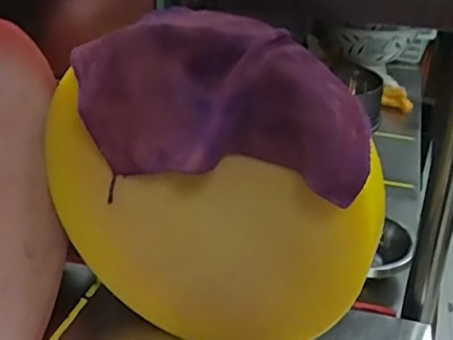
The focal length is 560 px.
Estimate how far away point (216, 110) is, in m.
0.53
